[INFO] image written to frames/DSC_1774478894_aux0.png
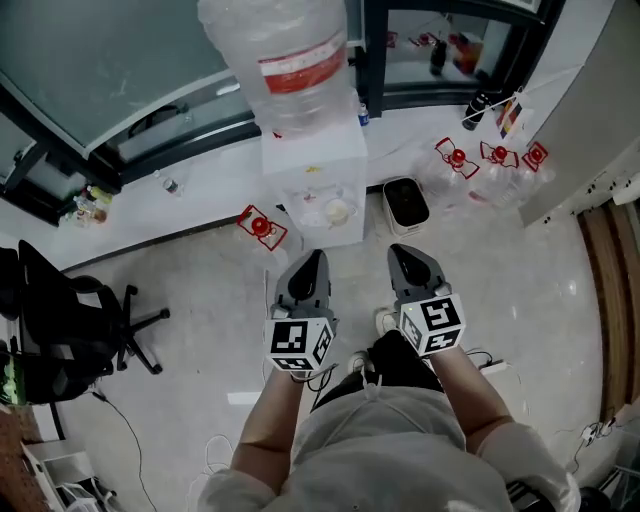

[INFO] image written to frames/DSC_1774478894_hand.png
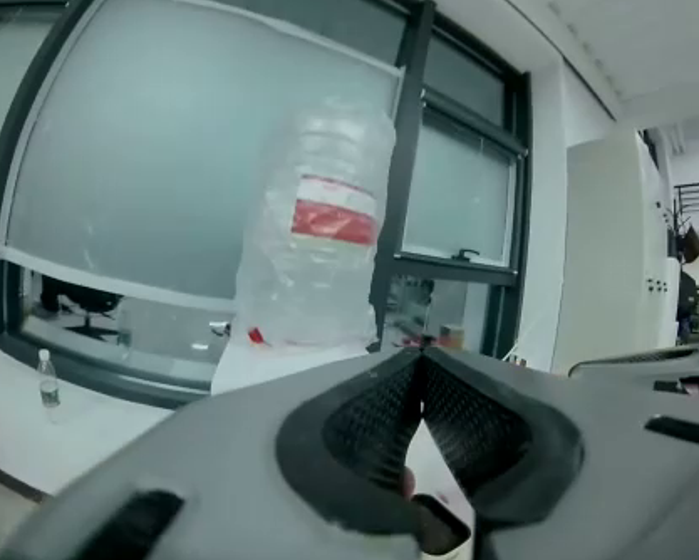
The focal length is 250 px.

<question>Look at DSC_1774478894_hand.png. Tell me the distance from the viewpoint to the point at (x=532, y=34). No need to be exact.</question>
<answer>79 cm</answer>
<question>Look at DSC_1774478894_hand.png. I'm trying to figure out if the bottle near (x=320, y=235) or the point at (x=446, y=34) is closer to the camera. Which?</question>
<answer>the bottle near (x=320, y=235)</answer>
